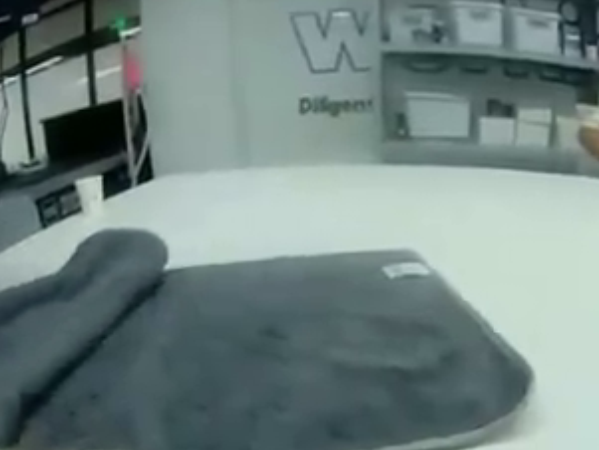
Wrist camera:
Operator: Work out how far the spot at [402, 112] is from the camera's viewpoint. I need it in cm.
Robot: Somewhere near 247.2cm.
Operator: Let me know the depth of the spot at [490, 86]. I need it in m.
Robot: The camera is 2.556m from the spot at [490, 86].
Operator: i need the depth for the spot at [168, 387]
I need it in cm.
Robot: Its depth is about 28.6cm.
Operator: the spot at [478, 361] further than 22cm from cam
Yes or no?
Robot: Yes
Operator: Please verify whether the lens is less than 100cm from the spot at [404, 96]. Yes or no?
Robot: No
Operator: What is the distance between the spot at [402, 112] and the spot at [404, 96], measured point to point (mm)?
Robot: ~112mm
